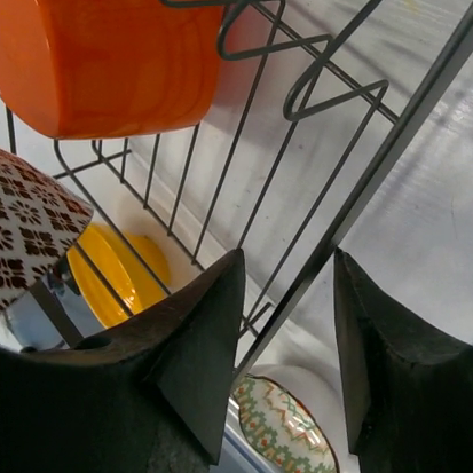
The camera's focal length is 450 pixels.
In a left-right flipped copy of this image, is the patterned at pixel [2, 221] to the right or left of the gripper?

right

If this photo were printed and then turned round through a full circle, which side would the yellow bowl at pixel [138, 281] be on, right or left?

left

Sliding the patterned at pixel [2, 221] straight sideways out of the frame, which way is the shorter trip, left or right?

left

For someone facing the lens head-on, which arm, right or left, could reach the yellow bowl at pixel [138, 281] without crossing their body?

right

